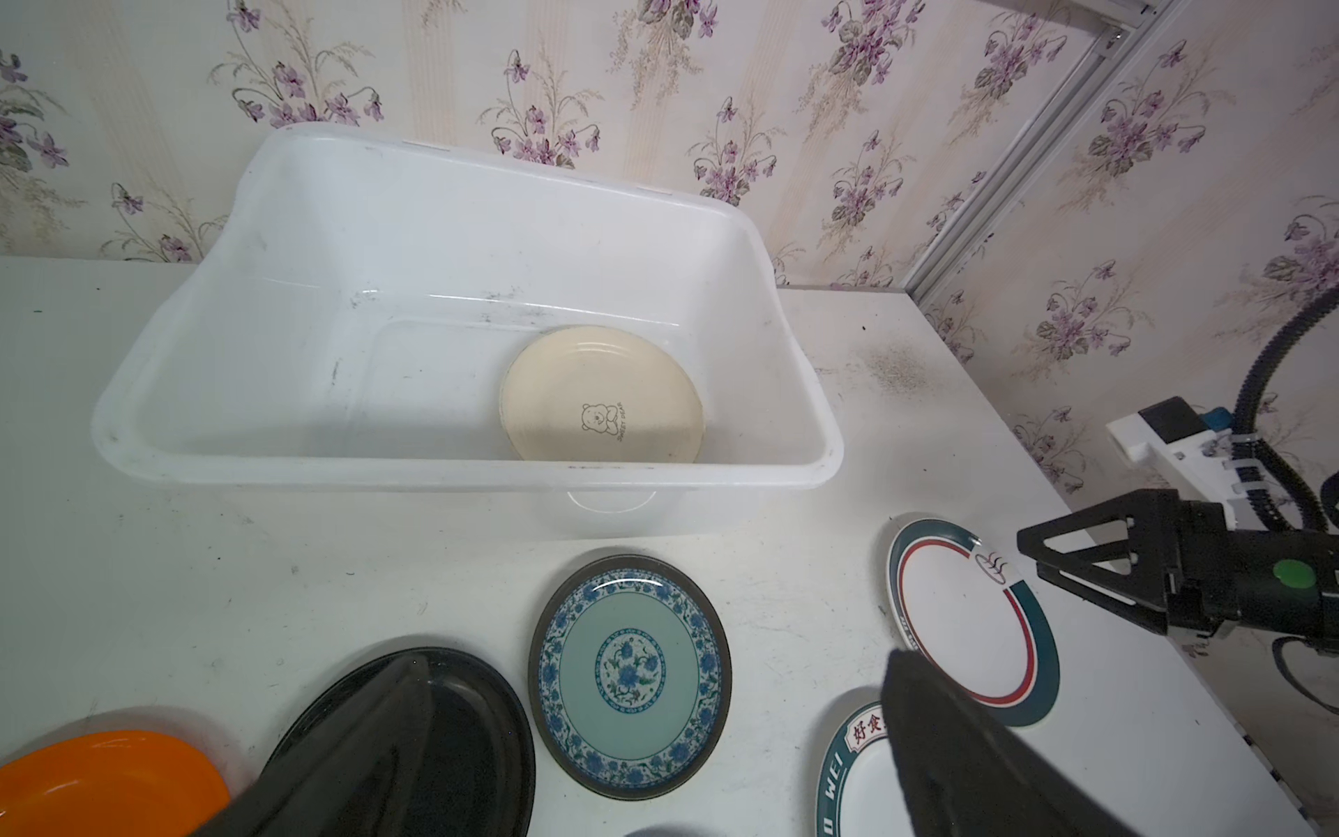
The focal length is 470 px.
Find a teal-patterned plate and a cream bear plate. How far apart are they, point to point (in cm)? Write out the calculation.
Teal-patterned plate: at (630, 652), depth ~ 35.7 cm
Cream bear plate: at (597, 393), depth ~ 46.5 cm
Gap in the image plane ~ 19.3 cm
Depth gap = 46.5 - 35.7 = 10.8 cm
Distance = sqrt(gap in the image plane**2 + depth gap**2) = sqrt(19.3**2 + 10.8**2) = 22.1 cm
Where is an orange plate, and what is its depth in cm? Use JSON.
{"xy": [127, 782], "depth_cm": 24.5}
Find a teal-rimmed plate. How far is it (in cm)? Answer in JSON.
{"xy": [964, 602], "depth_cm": 47.2}
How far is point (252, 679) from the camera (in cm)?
29.2
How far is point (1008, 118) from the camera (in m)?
0.64
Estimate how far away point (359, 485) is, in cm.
23.5
